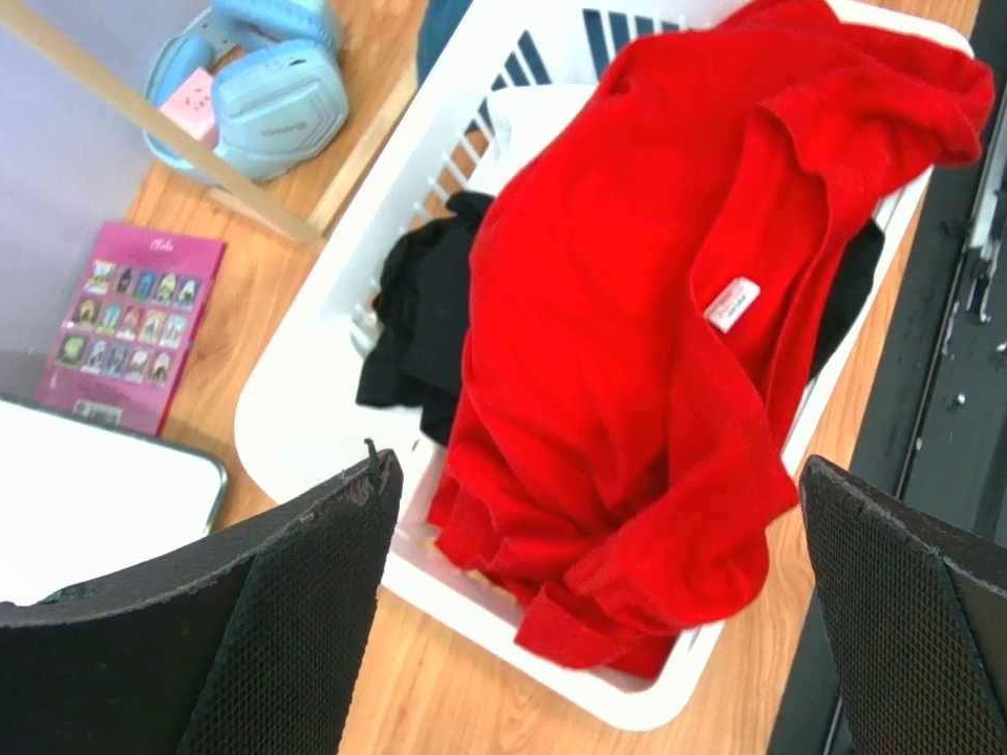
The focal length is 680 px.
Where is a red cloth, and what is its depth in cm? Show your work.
Position in the image: (763, 122)
Endpoints: (486, 221), (806, 382)
Size in the image = sqrt((806 - 486)**2 + (382 - 221)**2) = 358 px
Actual size ~ 17.4 cm
Depth = focal length * actual size / size in the image = 680 * 17.4 / 358 = 33.1 cm
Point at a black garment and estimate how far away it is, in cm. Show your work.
Position in the image: (851, 286)
Endpoints: (828, 361), (872, 220)
Size in the image = sqrt((872 - 828)**2 + (361 - 220)**2) = 148 px
Actual size ~ 7.1 cm
Depth = focal length * actual size / size in the image = 680 * 7.1 / 148 = 32.6 cm
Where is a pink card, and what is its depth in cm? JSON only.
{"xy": [137, 302], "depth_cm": 62.5}
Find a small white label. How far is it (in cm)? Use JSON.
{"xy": [740, 295], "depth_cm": 32.2}
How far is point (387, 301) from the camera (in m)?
0.451
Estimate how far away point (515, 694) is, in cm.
48.8
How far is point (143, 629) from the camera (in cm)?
6.5
